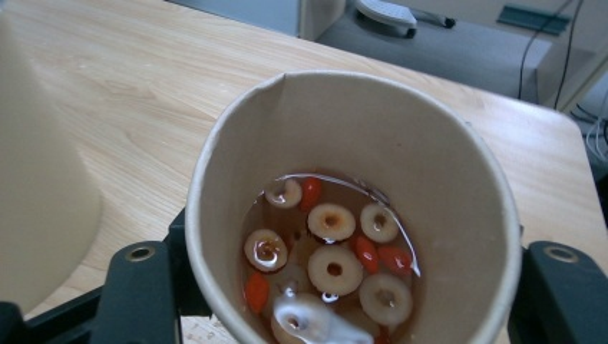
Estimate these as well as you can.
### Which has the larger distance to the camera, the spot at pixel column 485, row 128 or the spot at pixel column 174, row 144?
the spot at pixel column 485, row 128

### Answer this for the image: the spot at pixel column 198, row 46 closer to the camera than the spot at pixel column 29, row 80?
nope

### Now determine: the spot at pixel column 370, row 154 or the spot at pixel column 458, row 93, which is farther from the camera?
the spot at pixel column 458, row 93

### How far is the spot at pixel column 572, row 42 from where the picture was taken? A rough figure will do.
about 1074 mm

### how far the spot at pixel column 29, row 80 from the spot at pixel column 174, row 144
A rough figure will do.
about 123 mm

